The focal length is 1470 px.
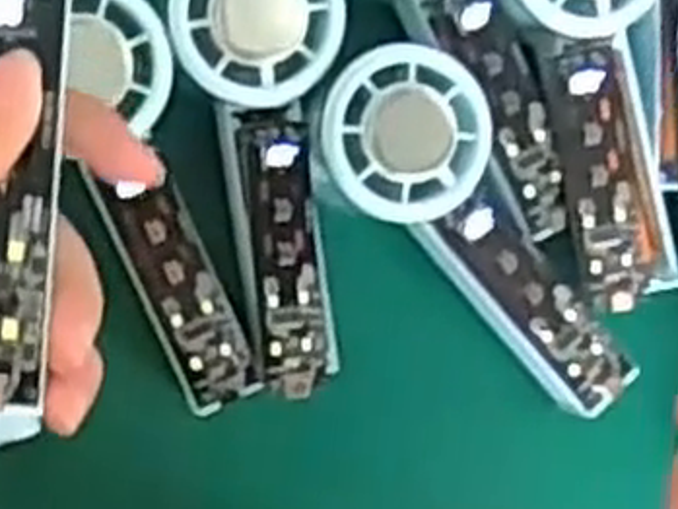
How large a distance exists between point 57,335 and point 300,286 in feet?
0.660

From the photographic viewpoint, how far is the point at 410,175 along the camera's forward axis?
0.487 metres

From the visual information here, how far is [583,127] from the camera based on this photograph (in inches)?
20.30

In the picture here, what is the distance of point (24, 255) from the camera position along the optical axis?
300 millimetres

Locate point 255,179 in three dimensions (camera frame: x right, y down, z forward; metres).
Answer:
(-0.028, -0.025, 0.492)

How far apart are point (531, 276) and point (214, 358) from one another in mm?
114

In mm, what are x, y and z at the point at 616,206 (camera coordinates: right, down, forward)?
(97, -17, 523)

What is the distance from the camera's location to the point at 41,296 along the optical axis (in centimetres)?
30.1

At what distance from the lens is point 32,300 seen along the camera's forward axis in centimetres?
30.1

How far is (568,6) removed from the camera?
503 mm

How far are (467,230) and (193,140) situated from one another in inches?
3.98

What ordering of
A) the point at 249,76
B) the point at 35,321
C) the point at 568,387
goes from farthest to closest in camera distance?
the point at 568,387
the point at 249,76
the point at 35,321

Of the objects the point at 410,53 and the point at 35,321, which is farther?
the point at 410,53

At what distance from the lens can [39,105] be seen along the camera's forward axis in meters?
0.297

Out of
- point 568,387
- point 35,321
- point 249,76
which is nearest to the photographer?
point 35,321

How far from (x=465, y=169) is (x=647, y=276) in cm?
8.2

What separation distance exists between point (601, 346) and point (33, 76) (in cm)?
28.5

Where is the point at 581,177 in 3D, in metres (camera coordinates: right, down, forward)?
(0.084, -0.027, 0.520)

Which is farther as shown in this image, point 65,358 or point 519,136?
point 519,136

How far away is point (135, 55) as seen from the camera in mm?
471

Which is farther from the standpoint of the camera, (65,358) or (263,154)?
(263,154)

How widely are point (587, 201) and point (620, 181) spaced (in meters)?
0.013

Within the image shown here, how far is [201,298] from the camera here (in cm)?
49.4
